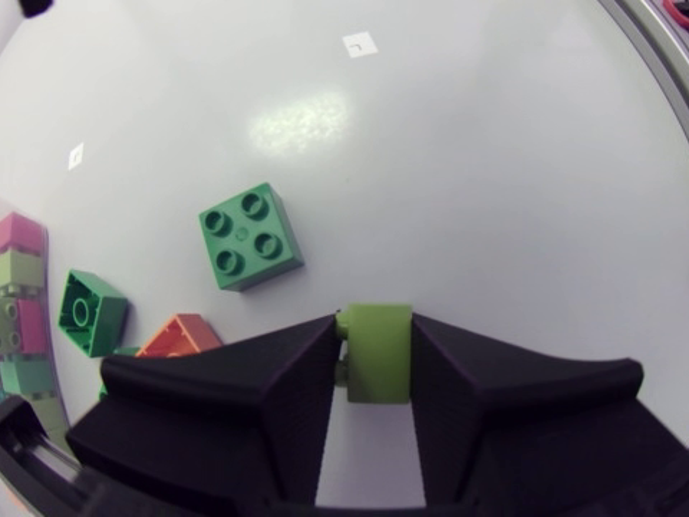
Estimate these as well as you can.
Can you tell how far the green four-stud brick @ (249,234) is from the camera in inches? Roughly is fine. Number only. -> 5
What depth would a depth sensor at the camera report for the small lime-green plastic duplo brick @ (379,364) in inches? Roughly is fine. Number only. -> 4
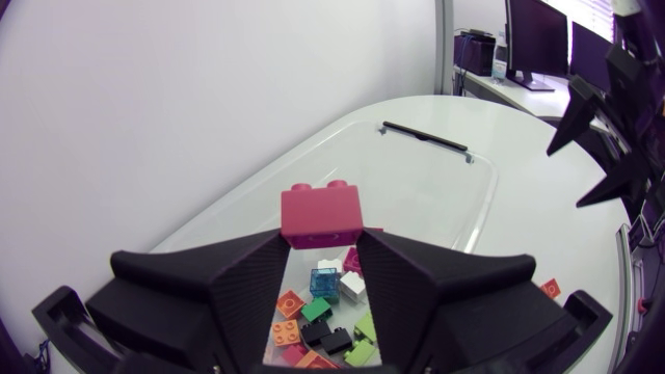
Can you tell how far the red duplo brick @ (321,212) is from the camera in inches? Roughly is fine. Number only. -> 4
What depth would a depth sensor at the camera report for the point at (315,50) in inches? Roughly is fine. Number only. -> 22
